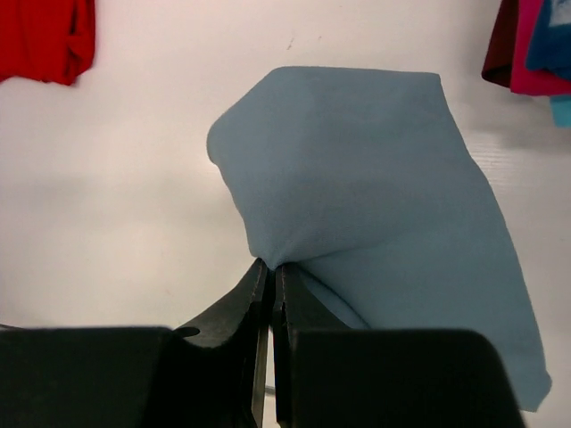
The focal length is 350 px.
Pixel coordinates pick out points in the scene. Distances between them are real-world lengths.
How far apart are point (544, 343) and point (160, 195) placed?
575 mm

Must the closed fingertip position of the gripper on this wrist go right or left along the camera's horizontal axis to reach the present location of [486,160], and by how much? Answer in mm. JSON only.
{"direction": "right", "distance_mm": 245}

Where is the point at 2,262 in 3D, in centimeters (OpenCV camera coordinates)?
(-60.3, 9.7, 73.7)

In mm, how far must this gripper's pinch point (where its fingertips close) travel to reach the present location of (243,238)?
395

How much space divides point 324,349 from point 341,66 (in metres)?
0.504

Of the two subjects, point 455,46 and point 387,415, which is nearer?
point 387,415

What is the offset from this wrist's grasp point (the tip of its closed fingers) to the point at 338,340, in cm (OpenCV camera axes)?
(1.0, -0.8, -11.7)

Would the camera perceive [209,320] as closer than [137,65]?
Yes

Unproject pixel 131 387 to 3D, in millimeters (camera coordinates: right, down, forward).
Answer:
(-13, 15, 30)

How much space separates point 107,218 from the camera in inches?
24.77

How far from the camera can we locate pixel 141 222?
60.4 cm

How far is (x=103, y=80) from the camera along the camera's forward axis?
0.615m

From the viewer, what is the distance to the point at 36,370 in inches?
1.22

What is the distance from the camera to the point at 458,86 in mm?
427

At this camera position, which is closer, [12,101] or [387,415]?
[387,415]

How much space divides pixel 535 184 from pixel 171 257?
0.524 meters

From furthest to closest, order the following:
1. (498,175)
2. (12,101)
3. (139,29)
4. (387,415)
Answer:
(12,101), (139,29), (498,175), (387,415)

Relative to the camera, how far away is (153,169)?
1.928 feet

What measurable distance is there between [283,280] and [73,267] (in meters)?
0.690

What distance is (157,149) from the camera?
22.96 inches

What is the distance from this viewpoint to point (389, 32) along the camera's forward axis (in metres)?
0.450

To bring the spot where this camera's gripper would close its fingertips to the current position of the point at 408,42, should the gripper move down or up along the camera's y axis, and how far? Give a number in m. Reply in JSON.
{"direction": "up", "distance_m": 0.240}

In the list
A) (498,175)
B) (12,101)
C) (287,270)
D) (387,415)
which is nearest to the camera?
(387,415)

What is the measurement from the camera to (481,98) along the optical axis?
1.374 ft

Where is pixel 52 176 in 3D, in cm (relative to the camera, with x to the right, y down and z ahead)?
(-45.2, -7.8, 67.2)

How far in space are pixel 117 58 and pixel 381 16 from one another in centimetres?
44.0
